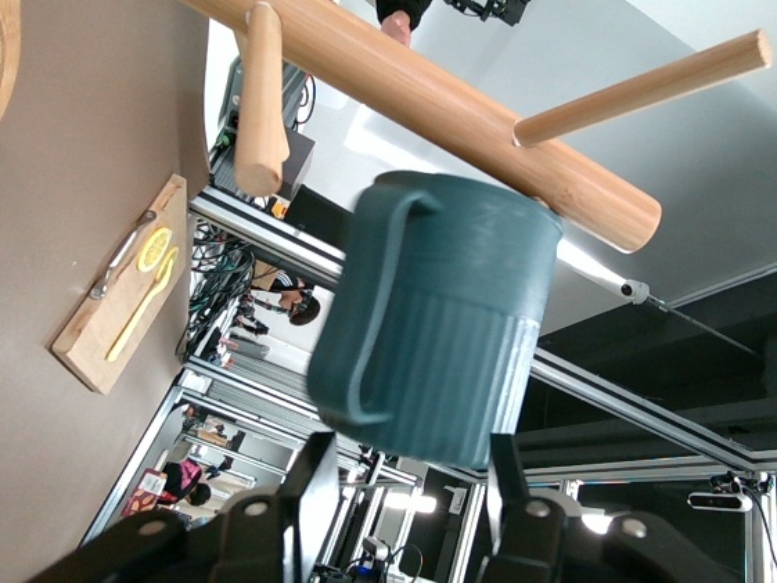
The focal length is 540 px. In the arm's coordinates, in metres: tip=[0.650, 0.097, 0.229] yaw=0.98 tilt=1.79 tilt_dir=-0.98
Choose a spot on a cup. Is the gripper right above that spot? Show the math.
Cup: pixel (436, 320)
Going straight down, the gripper lands at: (396, 453)
Offset right in the picture ≈ 0.036 m
Offset up in the picture ≈ -0.021 m (measured in the arm's xy plane; from this camera angle, the point appears above the landing spot)
Picture right, in the arm's axes = (cos(yaw), sin(yaw)) = (cos(0.98), sin(0.98)) = (0.557, 0.830)
Picture up, in the arm's axes = (-sin(yaw), cos(yaw)) = (-0.830, 0.557)
Move = offset right × picture right + offset up × picture up = 0.036 × (0.557, 0.830) + (-0.021) × (-0.830, 0.557) = (0.037, 0.018) m
New position = tip + move = (0.650, 0.097) + (0.037, 0.018) = (0.687, 0.115) m
Length of the move = √(0.037² + 0.018²) = 0.041 m
Lined up (within 0.02 m)? 0.041 ≥ 0.02, so no
